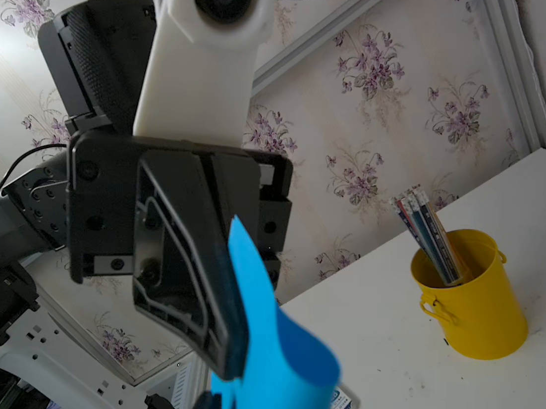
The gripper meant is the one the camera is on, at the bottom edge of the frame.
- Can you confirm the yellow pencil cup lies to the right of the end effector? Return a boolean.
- True
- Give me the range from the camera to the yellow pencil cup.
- 36.4 cm
